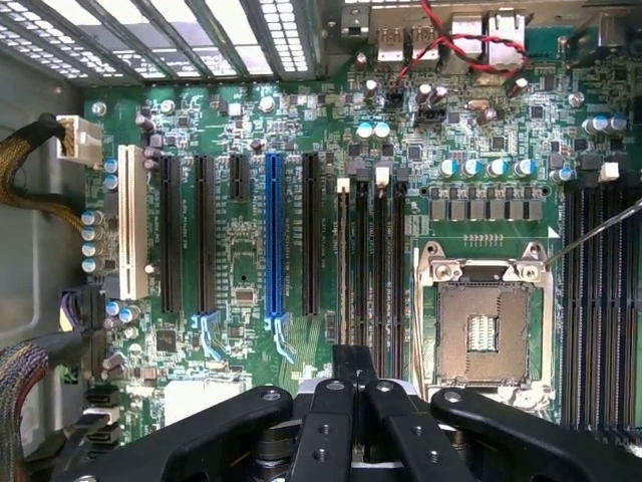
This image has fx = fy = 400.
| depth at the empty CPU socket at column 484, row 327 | 220mm |
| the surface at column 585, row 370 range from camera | 216mm |
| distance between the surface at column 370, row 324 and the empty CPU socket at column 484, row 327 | 63mm |
